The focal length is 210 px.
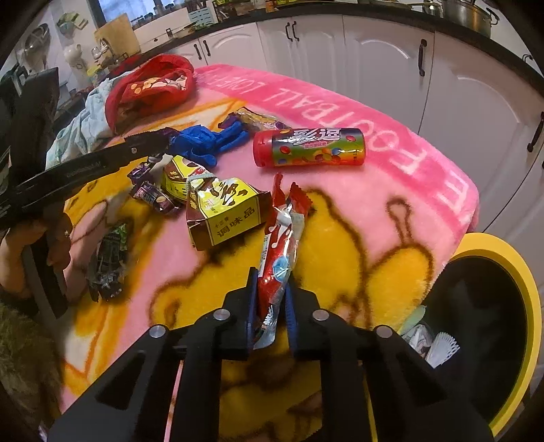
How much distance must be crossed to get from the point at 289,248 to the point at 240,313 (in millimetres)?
45

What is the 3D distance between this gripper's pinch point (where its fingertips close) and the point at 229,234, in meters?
0.040

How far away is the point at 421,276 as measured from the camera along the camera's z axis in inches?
4.17

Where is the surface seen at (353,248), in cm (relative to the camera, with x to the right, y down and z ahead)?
(5.3, 1.6, 12.5)

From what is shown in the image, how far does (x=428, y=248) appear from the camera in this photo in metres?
0.113

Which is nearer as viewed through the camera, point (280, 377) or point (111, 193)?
point (280, 377)

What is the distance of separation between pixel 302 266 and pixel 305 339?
2.38 inches

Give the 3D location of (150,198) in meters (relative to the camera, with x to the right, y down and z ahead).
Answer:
(-0.113, -0.023, 0.171)

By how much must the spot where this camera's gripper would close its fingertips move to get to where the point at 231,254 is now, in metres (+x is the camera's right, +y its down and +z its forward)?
(-0.028, -0.015, 0.010)

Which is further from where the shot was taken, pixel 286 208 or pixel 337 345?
pixel 286 208

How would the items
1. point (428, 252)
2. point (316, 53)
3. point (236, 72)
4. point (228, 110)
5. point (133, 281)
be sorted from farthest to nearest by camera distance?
point (316, 53)
point (236, 72)
point (228, 110)
point (133, 281)
point (428, 252)

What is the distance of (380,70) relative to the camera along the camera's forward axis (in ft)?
1.689

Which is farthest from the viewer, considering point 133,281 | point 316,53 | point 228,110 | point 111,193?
point 316,53

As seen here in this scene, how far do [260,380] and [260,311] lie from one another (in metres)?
0.042

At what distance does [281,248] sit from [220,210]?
42 mm

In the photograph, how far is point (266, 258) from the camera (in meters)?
0.111

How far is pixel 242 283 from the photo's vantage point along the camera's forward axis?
12.6 centimetres

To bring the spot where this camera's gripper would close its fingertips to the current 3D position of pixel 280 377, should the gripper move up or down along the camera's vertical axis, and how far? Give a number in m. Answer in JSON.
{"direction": "down", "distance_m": 0.046}

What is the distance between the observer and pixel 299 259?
0.128 metres

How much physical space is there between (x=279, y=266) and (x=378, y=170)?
12.0 cm

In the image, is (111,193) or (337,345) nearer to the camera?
(337,345)

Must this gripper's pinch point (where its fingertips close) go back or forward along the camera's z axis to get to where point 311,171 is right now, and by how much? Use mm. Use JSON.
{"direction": "forward", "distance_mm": 38}

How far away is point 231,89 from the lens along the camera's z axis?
1.059 ft

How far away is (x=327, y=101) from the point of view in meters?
0.237

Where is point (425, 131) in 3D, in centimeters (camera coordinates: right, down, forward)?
(51.7, -30.7, 50.3)

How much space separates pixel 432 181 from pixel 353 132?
3.34 inches

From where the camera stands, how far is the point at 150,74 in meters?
0.287
